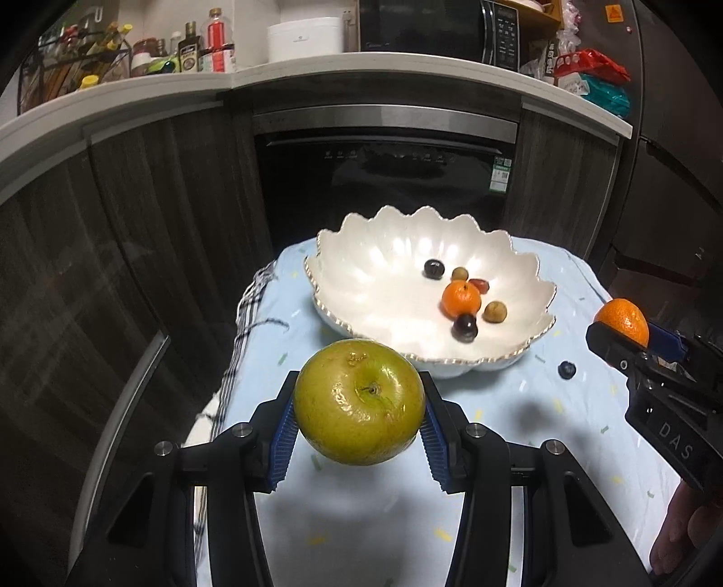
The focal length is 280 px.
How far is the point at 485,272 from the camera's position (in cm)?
35.8

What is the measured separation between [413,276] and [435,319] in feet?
0.272

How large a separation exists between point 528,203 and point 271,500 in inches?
28.88

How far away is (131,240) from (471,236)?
494mm

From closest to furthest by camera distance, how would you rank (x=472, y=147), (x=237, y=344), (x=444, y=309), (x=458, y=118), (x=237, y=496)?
1. (x=237, y=496)
2. (x=237, y=344)
3. (x=444, y=309)
4. (x=458, y=118)
5. (x=472, y=147)

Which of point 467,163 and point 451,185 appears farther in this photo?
point 451,185

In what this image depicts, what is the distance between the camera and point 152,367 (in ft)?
1.133

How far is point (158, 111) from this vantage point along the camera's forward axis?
10.23 inches

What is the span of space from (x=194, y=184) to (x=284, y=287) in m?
0.291

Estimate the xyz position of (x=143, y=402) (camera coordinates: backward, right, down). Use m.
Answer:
(-0.315, -0.332, 0.148)

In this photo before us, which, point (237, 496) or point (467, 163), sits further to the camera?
point (467, 163)

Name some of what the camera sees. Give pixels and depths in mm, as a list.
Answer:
- green apple (359, 401): 80 mm
- white scalloped bowl (374, 270): 367 mm
- blueberry (566, 370): 236 mm

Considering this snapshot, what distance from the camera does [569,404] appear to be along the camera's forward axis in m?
0.214

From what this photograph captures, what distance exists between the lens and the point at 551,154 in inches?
17.57

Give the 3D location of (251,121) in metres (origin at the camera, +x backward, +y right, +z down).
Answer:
(-0.483, -0.237, -0.418)

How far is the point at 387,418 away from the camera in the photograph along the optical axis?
7.9 cm

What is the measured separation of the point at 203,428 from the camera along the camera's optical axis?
21.4cm

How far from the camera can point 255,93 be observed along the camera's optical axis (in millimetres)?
435
